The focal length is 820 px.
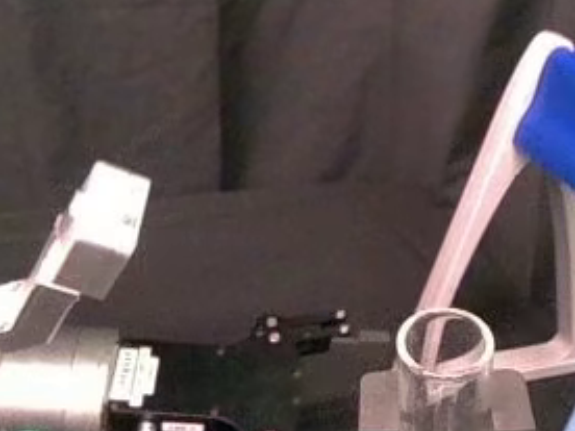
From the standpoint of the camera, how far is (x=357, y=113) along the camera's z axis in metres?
0.886

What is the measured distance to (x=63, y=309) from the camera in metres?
0.371

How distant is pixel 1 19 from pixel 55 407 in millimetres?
440

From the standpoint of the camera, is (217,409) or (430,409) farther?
(217,409)

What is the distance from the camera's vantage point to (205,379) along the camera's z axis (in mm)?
444

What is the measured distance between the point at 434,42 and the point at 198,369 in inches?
20.53

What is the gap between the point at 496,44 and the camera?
857 mm

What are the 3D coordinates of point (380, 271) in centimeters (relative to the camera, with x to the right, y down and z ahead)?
(8.7, 5.1, 76.2)

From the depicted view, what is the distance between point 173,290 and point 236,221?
12.8cm

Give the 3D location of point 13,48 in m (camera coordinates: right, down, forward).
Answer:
(-0.245, -0.151, 0.757)

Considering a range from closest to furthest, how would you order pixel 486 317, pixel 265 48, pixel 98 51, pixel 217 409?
pixel 217 409 < pixel 486 317 < pixel 98 51 < pixel 265 48

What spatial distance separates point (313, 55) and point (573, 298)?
37.4 centimetres

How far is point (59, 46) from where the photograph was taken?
30.14 inches

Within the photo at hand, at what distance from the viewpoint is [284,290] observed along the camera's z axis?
730 millimetres

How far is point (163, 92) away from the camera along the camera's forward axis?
811mm

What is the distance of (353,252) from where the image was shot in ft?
2.591

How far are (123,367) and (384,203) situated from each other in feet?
1.596

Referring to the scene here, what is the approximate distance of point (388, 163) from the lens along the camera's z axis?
3.043ft

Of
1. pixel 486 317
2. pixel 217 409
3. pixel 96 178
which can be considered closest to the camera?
pixel 96 178

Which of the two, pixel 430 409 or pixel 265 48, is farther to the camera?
pixel 265 48

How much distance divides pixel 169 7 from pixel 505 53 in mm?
358

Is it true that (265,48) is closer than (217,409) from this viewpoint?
No

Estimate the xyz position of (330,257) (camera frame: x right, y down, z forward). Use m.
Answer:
(0.042, 0.038, 0.780)
